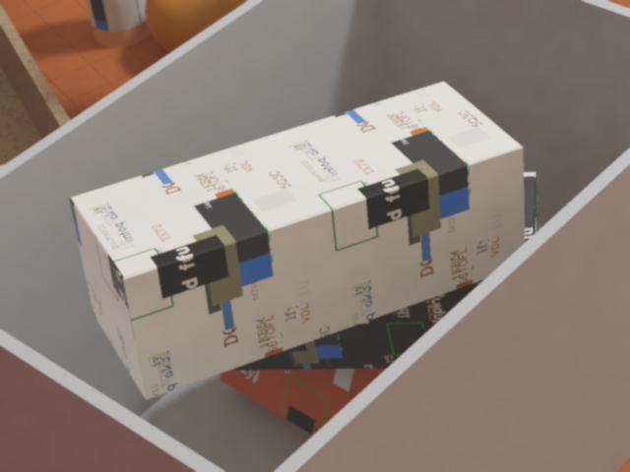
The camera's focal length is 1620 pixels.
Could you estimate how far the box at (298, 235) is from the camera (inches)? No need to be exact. 30 inches
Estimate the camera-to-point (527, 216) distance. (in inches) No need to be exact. 34 inches
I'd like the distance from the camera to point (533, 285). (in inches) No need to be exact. 30 inches
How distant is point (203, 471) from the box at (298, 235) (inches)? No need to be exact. 6 inches
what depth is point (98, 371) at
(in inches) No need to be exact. 37 inches
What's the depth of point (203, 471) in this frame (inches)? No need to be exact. 26 inches
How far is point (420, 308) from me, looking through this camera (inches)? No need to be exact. 33 inches
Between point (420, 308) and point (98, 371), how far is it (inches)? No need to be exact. 8 inches
